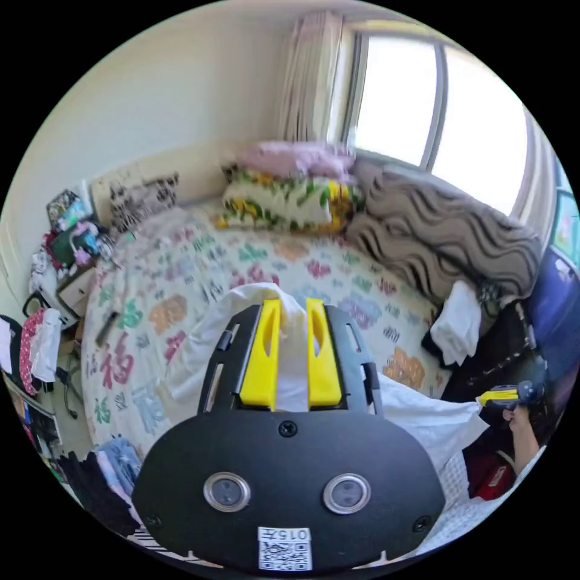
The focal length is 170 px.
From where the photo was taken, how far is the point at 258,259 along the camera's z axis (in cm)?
69.7

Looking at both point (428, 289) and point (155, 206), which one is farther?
point (155, 206)

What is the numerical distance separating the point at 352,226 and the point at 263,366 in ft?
3.101

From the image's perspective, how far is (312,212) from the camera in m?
0.728

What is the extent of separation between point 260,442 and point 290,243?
0.820m

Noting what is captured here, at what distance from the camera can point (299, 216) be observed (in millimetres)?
771

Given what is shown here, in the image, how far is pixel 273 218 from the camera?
0.863 m

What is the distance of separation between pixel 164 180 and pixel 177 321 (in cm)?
107.5

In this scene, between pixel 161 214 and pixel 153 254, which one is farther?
pixel 161 214

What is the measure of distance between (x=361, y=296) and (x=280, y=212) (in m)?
0.576

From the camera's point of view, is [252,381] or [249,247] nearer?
[252,381]

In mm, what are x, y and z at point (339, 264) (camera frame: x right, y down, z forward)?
(206, -143, 731)

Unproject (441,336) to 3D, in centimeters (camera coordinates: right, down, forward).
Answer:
(44.5, 12.1, 38.1)

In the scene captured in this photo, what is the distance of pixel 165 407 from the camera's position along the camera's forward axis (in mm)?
300

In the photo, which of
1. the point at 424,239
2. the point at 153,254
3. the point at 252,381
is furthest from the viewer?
the point at 153,254

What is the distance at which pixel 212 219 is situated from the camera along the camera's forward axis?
945 mm

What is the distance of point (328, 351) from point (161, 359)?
0.519 m

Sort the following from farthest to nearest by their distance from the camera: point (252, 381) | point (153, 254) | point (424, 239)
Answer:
point (153, 254), point (424, 239), point (252, 381)

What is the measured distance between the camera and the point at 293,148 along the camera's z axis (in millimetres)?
685

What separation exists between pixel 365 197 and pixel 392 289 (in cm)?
57.0

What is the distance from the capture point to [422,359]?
1.458 ft

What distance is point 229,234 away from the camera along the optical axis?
32.53 inches

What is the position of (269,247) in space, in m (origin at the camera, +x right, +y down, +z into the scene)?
(-0.111, -0.227, 0.765)
